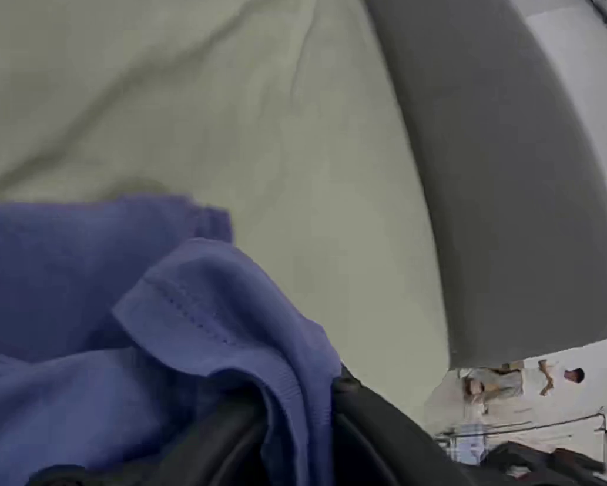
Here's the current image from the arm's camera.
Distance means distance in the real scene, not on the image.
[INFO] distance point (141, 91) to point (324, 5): 56.3 centimeters
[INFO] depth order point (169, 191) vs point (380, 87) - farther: Point (380, 87)
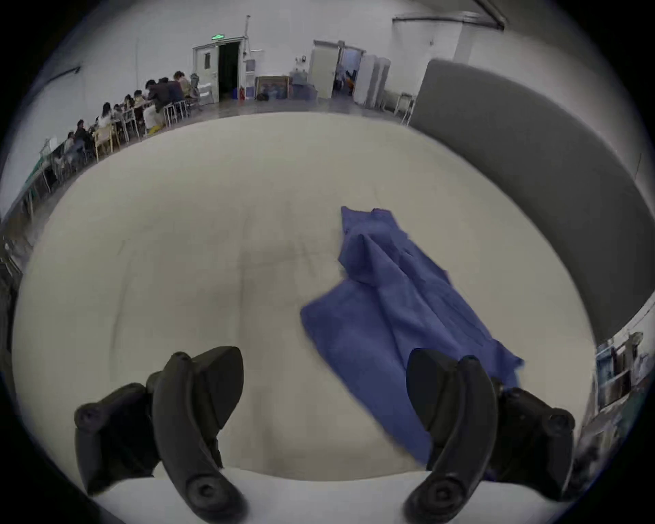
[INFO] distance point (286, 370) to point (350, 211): 21.1 centimeters
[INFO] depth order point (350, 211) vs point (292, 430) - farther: Point (350, 211)
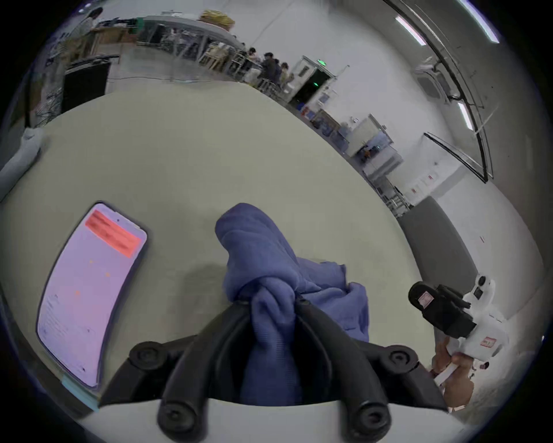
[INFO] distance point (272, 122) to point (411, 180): 957.6 centimeters
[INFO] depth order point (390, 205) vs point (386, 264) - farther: Point (390, 205)
